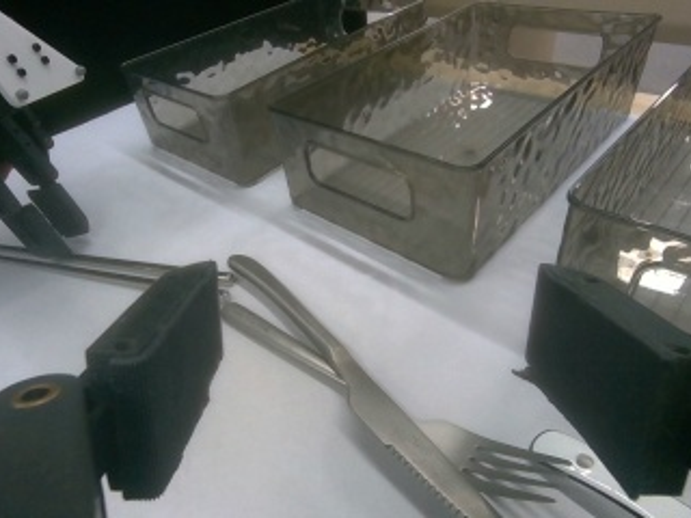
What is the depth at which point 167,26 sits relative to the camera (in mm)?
610

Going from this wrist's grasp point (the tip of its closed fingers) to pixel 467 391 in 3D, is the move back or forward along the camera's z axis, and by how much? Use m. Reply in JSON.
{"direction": "forward", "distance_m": 0.107}

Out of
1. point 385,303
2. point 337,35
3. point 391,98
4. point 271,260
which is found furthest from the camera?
point 337,35

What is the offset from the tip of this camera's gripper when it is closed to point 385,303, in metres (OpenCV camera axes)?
(0.017, 0.016, 0.154)

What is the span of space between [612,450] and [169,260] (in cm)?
29.1

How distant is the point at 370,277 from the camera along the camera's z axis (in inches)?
11.20

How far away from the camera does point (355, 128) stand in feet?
1.226

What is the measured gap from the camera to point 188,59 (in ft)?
1.472

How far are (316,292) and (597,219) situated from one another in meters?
0.152

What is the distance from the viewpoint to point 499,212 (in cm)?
26.3

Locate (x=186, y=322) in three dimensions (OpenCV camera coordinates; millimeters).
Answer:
(-26, 11, 77)

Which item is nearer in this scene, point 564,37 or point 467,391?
point 467,391

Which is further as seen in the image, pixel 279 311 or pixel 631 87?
pixel 631 87

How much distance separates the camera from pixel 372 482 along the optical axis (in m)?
0.192

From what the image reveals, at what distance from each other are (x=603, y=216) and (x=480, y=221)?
68 mm

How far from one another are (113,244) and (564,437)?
0.309 metres

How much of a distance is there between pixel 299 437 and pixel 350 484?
3.2 centimetres

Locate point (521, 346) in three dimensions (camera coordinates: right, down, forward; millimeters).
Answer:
(87, 44, 235)

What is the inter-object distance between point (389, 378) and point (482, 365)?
0.149 ft

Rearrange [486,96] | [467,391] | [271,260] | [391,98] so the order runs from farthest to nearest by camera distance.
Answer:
[486,96] > [391,98] > [271,260] > [467,391]

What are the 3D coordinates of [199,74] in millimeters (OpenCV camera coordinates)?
(-146, -185, 465)

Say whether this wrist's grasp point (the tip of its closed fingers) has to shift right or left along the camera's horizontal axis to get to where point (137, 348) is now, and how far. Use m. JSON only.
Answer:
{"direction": "left", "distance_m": 0.035}

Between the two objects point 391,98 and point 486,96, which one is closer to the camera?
point 391,98

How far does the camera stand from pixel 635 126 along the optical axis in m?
0.237

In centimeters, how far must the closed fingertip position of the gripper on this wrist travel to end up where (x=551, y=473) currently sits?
13.1

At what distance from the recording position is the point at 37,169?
31.2 centimetres

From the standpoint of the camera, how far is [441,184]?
0.766 ft
